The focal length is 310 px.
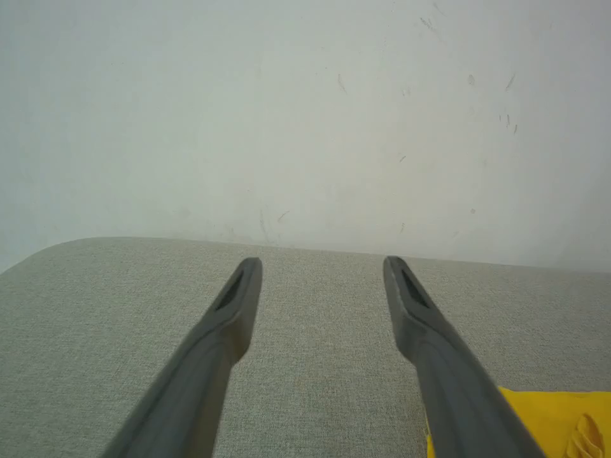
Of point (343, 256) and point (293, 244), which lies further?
point (293, 244)

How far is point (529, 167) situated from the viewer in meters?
0.51

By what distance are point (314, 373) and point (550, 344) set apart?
22.7cm

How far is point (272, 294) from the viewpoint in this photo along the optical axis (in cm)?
34.2

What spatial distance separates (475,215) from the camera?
0.56 metres

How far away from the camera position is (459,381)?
0.192 ft

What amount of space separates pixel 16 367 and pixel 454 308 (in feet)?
1.29

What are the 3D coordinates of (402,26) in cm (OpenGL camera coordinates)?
(14.0, 29.5, -43.2)

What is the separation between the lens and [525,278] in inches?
15.01

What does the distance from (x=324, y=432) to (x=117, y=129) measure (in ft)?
1.81

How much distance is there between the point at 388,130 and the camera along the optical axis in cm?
50.1

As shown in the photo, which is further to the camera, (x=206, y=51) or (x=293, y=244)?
(x=293, y=244)

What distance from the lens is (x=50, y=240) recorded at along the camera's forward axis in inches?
25.76

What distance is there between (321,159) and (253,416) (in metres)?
0.41

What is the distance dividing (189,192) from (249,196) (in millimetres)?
109

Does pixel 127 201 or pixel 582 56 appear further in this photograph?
pixel 127 201

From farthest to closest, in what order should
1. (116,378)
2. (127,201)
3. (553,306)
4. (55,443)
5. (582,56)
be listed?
(127,201), (582,56), (553,306), (116,378), (55,443)

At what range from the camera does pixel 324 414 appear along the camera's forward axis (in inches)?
8.53

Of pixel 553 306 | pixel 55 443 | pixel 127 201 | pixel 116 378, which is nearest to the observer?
pixel 55 443

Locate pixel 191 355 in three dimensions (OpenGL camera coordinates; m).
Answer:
(-0.024, -0.027, -0.070)

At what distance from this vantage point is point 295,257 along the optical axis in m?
0.42

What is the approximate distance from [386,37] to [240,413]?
1.612ft

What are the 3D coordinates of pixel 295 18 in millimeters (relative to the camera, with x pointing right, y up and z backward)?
(-15, 303, -440)
